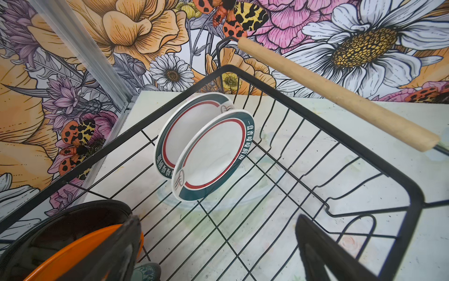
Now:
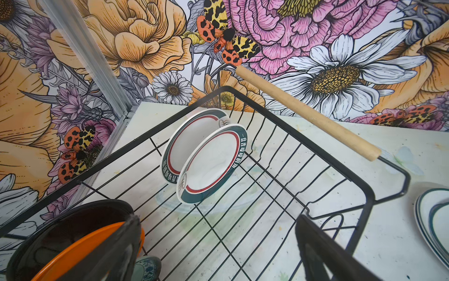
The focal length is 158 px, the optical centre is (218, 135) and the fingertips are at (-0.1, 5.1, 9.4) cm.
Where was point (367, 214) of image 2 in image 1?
[414, 221]
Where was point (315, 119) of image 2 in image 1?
[341, 98]
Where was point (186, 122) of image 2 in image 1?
[179, 110]
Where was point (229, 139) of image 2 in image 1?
[234, 128]
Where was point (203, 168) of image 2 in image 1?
[204, 161]
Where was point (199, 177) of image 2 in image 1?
[200, 171]
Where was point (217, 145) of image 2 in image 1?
[219, 134]
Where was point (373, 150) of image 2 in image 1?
[428, 137]
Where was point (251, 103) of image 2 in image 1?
[259, 84]
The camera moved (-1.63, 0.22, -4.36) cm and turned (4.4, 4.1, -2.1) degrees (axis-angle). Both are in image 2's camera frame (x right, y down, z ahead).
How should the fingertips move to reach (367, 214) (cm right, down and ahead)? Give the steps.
Match in image 1: (414, 221)
Lens distortion: small
Corrected for the turn = (414, 221) rotated by (-4.4, -4.1, 2.1) degrees = (392, 236)
Parallax in x = 392 - 367 = 25 px
Pixels from centre = 392 - 218 = 174 px
Depth = (focal length × move right - pixels from centre × move ahead) / parallax = (158 × (-1.63) - 174 × (-4.36)) / 25 = (-257.54 - (-758.64)) / 25 = 501.1 / 25 = 20.0 cm
Right of the camera ≈ 18.9 cm
Down from the camera ≈ 9.4 cm
Offset = (right, down, depth) - fingertips = (18.9, 9.4, 20.0) - (-0.1, 5.1, 9.4) = (19.0, 4.3, 10.6) cm
Between the fingers? no
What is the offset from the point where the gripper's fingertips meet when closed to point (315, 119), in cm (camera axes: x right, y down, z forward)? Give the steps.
Match in image 1: (341, 98)
Lens distortion: small
Corrected for the turn = (341, 98) rotated by (-4.4, -4.1, 2.1) degrees = (323, 116)
Parallax in x = 323 - 315 = 8 px, too small to triangulate
Depth ≈ 23.9 cm
Right of the camera ≈ 14.7 cm
Down from the camera ≈ -2.2 cm
Offset = (right, down, depth) - fingertips = (14.7, -2.2, 23.9) - (-0.1, 5.1, 9.4) = (14.8, -7.3, 14.5) cm
Between the fingers? no
